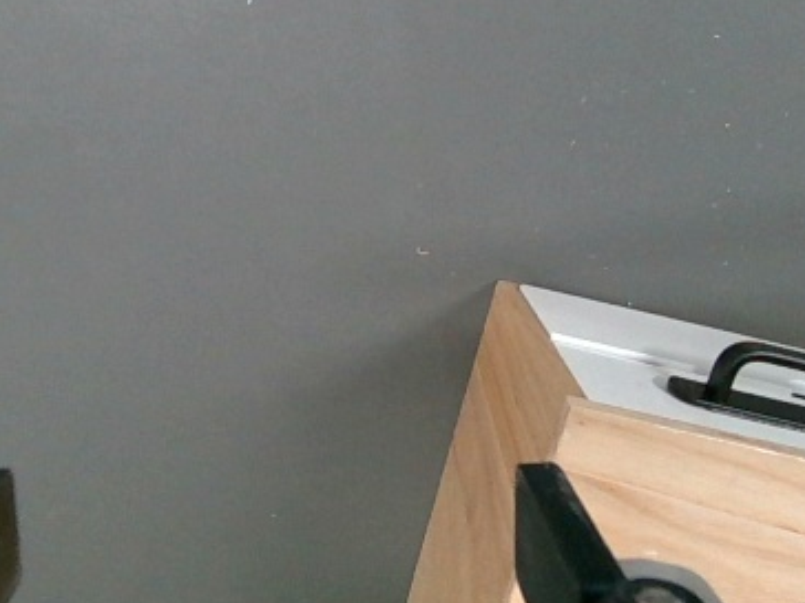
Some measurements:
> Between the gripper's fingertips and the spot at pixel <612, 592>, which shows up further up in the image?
the gripper's fingertips
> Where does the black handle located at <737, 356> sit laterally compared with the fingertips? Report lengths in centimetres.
right by 21.9 centimetres
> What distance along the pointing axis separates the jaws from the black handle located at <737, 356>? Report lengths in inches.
10.4 inches
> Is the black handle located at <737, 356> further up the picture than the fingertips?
yes
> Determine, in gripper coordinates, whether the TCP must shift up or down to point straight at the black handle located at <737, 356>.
down
